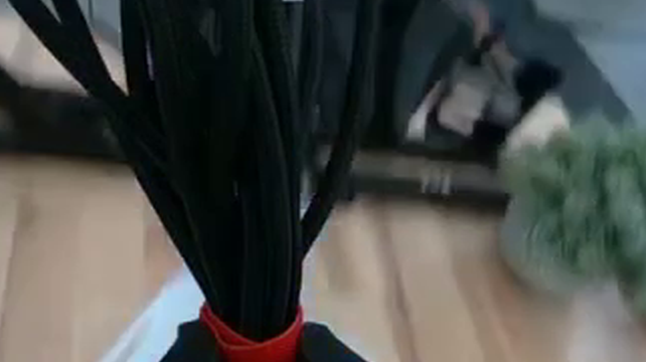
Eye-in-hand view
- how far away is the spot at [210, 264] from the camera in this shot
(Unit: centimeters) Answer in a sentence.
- The z-distance from the camera to the spot at [210, 264] is 9.2 centimeters.
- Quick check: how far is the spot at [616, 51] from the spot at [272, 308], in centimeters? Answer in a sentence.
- The straight-line distance between the spot at [616, 51] and the spot at [272, 308] is 305.6 centimeters.
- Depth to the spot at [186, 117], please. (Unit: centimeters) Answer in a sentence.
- Looking through the camera, the spot at [186, 117] is about 8.8 centimeters away.
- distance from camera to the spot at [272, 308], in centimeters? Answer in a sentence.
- The range from the camera to the spot at [272, 308] is 9.4 centimeters.
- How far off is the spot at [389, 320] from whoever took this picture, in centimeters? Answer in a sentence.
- Seen from the camera, the spot at [389, 320] lies at a depth of 48.5 centimeters.
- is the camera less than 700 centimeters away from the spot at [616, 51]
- Yes
